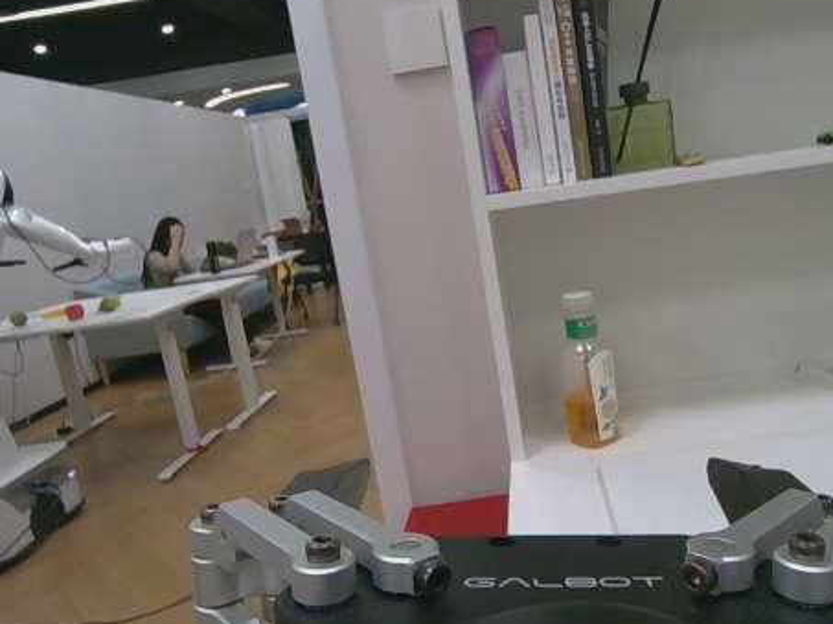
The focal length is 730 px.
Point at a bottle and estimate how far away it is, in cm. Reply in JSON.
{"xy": [587, 365], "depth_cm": 92.9}
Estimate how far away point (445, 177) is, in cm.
112.2
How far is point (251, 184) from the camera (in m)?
6.228
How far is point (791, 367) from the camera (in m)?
1.154
